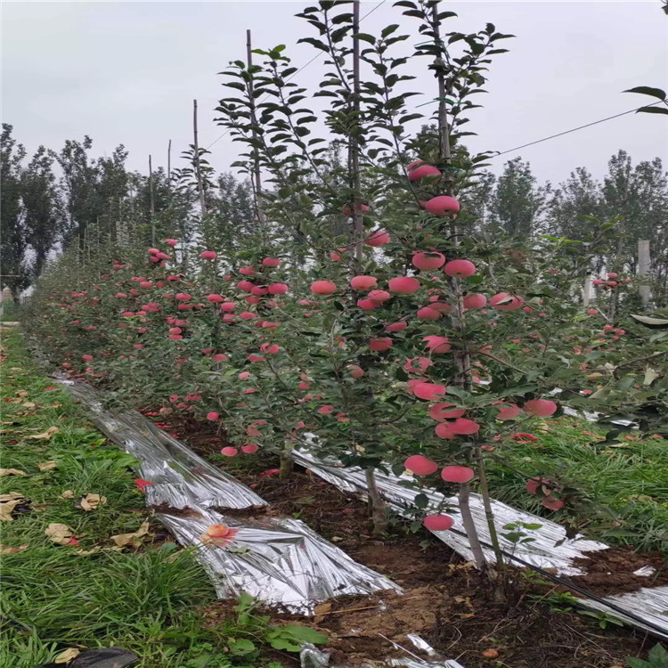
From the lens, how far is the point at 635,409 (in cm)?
140

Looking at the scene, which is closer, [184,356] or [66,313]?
[184,356]

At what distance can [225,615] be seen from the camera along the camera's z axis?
1871mm

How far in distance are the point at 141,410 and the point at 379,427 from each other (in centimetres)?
349

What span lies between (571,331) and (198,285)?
3.35m

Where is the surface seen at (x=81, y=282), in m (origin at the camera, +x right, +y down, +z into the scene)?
(-3.96, -0.80, 8.75)

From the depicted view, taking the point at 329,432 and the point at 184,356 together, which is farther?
the point at 184,356

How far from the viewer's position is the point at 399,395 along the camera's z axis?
6.93ft

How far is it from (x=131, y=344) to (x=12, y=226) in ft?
78.7

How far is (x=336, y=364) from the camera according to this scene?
215cm

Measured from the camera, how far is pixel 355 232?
2.49 metres

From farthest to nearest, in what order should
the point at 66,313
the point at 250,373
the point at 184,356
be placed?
the point at 66,313 > the point at 184,356 > the point at 250,373

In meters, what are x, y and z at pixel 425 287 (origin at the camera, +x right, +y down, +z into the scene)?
(0.31, -0.16, 1.92)

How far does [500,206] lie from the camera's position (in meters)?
17.6

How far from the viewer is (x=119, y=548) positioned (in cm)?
229

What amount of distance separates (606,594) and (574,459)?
5.39 ft

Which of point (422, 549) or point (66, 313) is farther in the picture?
point (66, 313)

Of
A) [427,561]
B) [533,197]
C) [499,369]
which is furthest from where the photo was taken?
[533,197]

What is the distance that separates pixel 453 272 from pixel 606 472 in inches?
83.0

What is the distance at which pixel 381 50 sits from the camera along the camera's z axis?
2.11 metres

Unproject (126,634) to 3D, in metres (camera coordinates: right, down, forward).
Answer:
(-0.64, 0.93, 1.73)

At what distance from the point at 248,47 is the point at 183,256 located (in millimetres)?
2019

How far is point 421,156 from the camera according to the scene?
1951mm
